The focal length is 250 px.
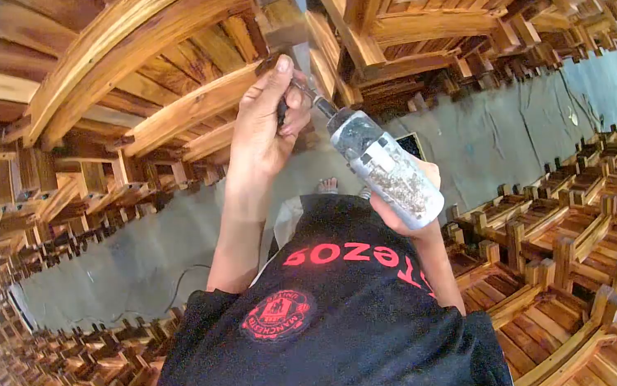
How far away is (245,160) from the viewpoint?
255mm

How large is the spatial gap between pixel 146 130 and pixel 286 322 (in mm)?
532

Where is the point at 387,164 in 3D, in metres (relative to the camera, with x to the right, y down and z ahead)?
(0.066, -0.024, 0.205)

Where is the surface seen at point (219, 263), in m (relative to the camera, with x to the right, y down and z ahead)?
(-0.121, 0.095, 0.320)

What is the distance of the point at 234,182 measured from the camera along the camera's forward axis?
264mm

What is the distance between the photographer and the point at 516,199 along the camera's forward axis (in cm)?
113.4

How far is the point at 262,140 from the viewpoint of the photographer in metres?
0.249

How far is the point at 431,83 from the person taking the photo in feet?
3.974

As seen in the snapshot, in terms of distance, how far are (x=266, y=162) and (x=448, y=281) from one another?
0.292 m

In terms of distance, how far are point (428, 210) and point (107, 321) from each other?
236.6cm

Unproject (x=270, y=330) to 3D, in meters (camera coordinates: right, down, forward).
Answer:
(-0.030, 0.105, 0.173)

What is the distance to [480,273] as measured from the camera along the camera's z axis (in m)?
0.774

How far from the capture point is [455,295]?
1.039 ft

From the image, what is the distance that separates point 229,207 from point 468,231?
3.911 ft

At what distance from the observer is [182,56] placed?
1.124 ft

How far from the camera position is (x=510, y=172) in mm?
1291
